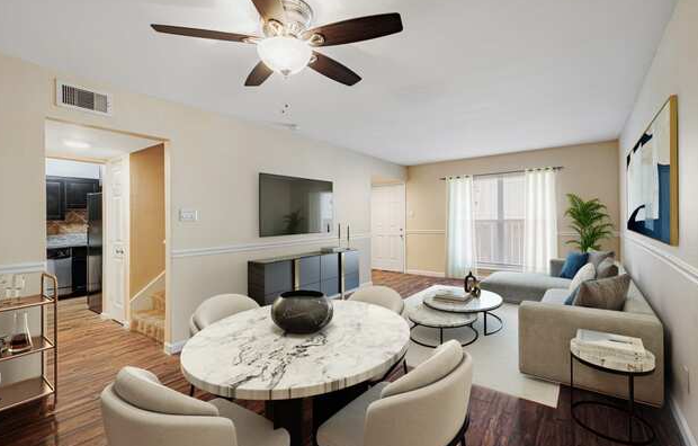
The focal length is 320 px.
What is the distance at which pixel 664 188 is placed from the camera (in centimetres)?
194

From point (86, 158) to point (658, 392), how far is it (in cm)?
622

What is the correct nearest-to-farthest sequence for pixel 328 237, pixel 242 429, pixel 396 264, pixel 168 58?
pixel 242 429 < pixel 168 58 < pixel 328 237 < pixel 396 264

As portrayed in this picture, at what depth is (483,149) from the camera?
5.28m

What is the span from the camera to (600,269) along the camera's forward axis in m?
2.99

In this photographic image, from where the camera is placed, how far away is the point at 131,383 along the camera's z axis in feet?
3.28

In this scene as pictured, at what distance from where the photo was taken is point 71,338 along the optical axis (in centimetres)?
344

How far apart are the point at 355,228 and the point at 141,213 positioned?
307 cm

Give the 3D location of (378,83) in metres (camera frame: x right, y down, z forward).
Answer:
(0.25, -1.18, 2.67)

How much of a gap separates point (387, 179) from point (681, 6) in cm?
499

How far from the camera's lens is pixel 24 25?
1.86 m

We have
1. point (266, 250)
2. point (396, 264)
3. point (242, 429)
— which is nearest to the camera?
point (242, 429)

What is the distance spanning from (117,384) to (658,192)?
3.11 meters

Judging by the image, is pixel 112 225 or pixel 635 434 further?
pixel 112 225

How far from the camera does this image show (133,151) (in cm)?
395

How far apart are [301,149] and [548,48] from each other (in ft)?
10.1

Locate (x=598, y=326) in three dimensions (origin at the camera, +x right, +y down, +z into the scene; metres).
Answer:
(1.71, 0.71, 2.15)

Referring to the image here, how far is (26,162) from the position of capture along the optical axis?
2.29 m

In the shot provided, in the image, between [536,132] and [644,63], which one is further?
[536,132]

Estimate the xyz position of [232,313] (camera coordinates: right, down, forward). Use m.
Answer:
(-0.80, 0.62, 2.18)

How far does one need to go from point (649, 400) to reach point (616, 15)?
2364 mm

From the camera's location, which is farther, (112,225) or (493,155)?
(493,155)

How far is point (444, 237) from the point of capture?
6526mm
